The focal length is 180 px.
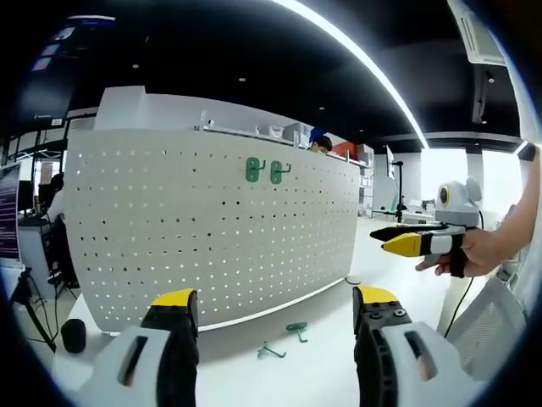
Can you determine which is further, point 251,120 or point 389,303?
point 251,120

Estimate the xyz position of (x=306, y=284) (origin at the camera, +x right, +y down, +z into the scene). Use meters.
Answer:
(0.084, 0.200, 0.428)

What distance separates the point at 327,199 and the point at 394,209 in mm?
2106

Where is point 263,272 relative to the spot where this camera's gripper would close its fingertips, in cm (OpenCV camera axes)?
(-1.7, 8.4, 22.5)

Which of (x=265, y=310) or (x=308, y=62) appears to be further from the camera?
(x=308, y=62)

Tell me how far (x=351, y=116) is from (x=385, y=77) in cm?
165.2

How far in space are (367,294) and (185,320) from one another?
9.9 cm

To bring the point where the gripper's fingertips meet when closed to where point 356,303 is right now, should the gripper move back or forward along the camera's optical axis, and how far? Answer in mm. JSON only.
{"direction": "back", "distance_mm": 35}

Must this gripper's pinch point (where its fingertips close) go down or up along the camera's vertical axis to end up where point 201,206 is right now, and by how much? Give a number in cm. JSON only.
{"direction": "up", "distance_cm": 5.1}

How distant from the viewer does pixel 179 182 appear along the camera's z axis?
0.246 meters

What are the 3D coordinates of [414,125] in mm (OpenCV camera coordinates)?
(2944, -1704, 2571)

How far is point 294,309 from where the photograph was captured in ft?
1.266

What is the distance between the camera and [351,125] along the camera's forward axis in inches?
138.52

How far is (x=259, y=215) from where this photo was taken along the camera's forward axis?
1.083 ft

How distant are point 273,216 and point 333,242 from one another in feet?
0.710

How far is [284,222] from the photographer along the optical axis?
0.364 m

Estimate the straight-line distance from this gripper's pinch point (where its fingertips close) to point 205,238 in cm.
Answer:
18.8

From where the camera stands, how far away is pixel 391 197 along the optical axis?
167.76 inches

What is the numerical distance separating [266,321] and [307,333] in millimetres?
95

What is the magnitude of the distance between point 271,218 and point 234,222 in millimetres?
77

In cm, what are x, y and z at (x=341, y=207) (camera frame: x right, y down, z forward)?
(19.0, 0.1, 47.4)

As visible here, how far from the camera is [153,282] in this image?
0.229 metres

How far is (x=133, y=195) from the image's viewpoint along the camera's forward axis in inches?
8.09

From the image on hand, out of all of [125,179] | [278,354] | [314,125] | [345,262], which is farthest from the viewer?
[314,125]

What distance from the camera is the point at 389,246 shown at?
0.169 meters

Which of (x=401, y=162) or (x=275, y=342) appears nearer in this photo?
(x=275, y=342)

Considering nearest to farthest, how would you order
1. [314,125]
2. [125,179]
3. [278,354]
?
[125,179] < [278,354] < [314,125]
